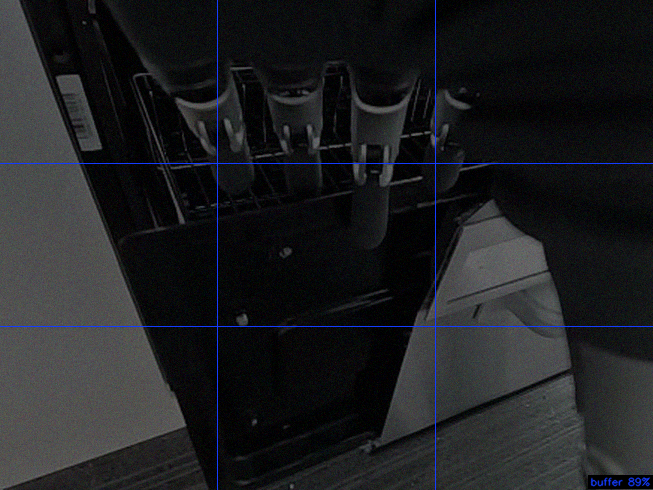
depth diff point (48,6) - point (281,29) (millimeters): 275
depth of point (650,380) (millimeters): 63
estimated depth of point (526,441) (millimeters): 739
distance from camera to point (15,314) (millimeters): 503
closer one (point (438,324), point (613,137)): point (613,137)
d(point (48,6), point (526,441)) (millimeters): 820
